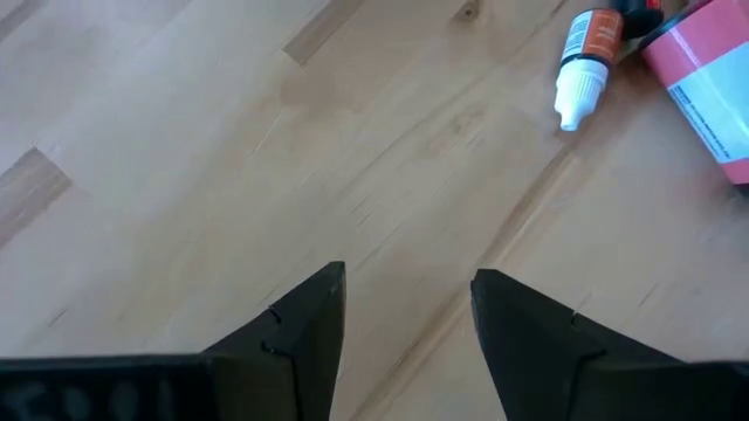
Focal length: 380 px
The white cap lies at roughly 14.4 centimeters from the camera.
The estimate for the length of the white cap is 2.7 centimeters.
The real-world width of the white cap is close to 1.5 centimeters.
